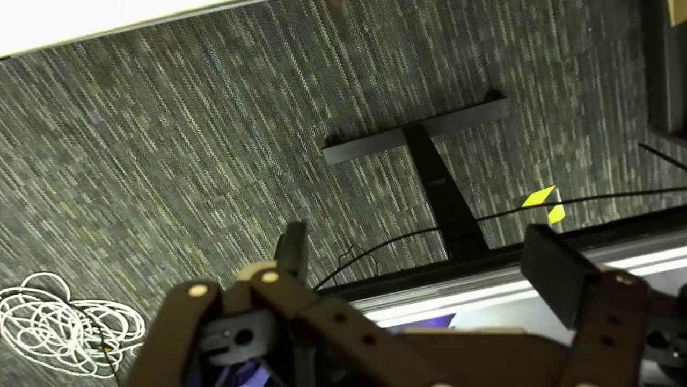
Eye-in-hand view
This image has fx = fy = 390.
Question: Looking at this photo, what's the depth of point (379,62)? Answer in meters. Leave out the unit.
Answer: 1.236

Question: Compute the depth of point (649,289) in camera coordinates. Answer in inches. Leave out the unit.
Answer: 4.4

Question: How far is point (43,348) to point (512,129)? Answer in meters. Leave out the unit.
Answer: 2.150

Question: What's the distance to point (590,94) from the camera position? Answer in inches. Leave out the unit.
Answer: 50.4

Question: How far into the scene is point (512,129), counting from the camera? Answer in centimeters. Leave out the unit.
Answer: 133.0

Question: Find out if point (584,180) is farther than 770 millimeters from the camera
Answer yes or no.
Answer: Yes.

